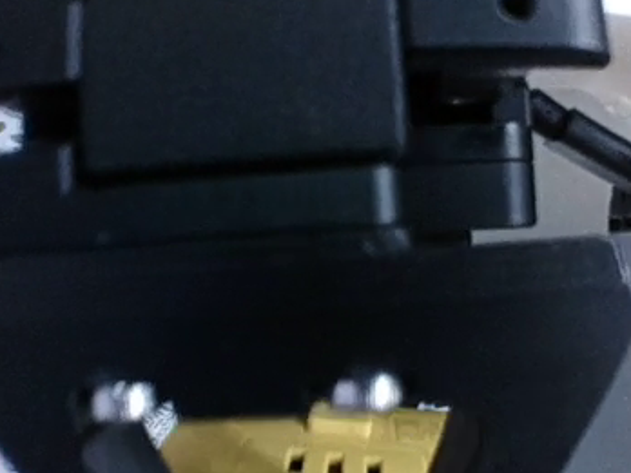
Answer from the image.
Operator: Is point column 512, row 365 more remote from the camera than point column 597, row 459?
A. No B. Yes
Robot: A. No
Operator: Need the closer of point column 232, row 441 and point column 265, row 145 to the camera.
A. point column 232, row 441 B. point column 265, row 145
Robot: B. point column 265, row 145
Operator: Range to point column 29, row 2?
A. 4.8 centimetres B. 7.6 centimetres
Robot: A. 4.8 centimetres
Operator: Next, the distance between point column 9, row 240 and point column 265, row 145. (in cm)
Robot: 2.4 centimetres
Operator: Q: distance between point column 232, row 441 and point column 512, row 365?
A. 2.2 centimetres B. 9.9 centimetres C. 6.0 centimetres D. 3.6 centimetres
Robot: C. 6.0 centimetres
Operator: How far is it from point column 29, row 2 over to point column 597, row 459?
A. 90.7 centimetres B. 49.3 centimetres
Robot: B. 49.3 centimetres
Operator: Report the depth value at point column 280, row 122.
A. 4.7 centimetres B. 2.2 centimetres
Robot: A. 4.7 centimetres
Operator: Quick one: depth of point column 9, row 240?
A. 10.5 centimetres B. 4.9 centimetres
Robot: B. 4.9 centimetres
